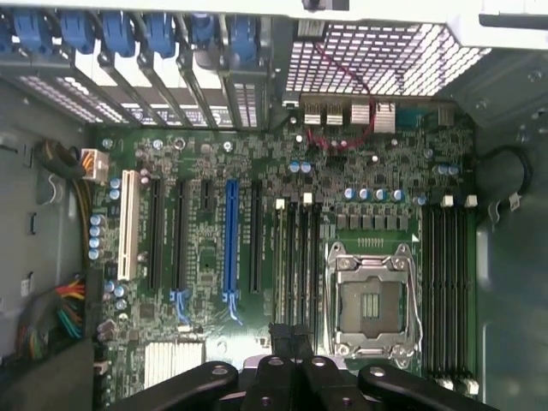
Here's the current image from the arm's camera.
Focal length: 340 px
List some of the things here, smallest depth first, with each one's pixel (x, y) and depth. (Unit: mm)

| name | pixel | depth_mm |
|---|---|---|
| blue plastic clip | [242, 30] | 160 |
| blue plastic clip | [33, 32] | 161 |
| blue plastic clip | [159, 32] | 162 |
| blue plastic clip | [77, 30] | 162 |
| blue plastic clip | [119, 38] | 163 |
| blue plastic clip | [203, 25] | 164 |
| multicolored wire bundle | [30, 336] | 204 |
| black cable | [52, 156] | 218 |
| multicolored wire bundle | [72, 295] | 241 |
| multicolored wire bundle | [87, 161] | 254 |
| black cable | [504, 205] | 259 |
| black cable | [74, 151] | 259 |
| blue plastic clip | [179, 298] | 263 |
| silver heatsink | [163, 361] | 264 |
| green motherboard | [241, 234] | 282 |
| red cable | [321, 141] | 288 |

